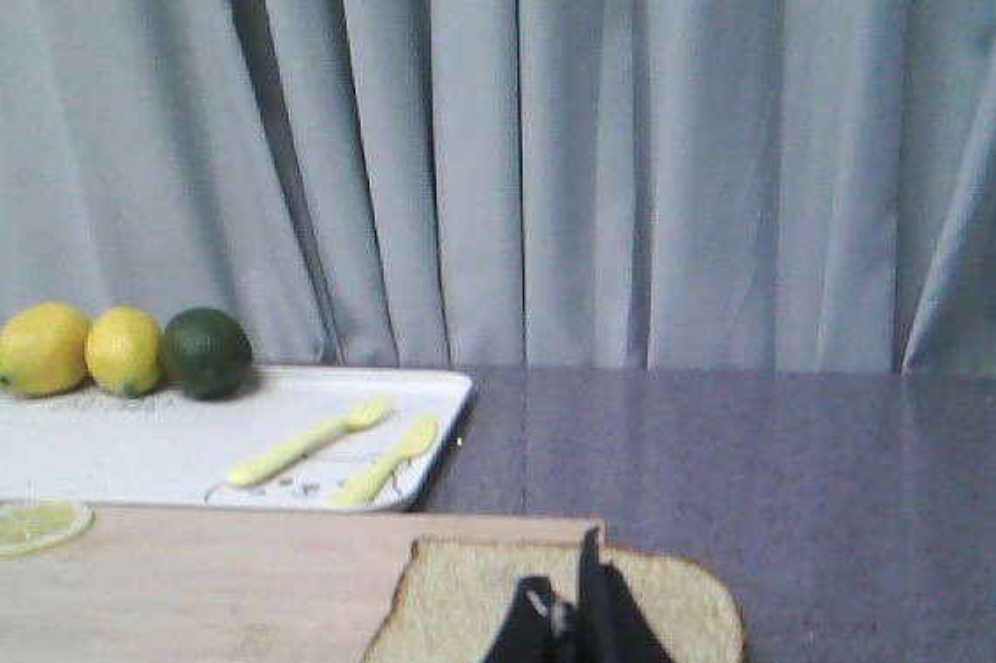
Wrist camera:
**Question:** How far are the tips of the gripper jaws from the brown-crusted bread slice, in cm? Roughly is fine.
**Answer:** About 22 centimeters straight-line.

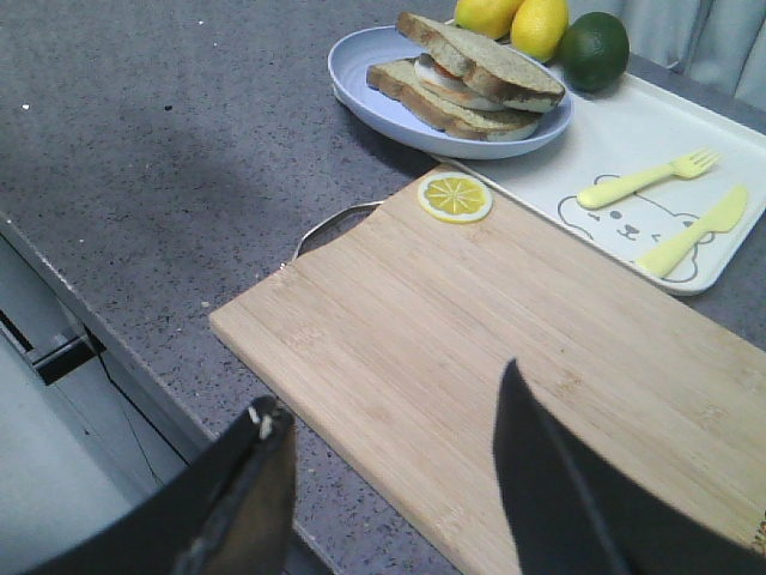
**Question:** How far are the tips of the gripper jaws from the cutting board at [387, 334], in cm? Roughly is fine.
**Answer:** About 25 centimeters straight-line.

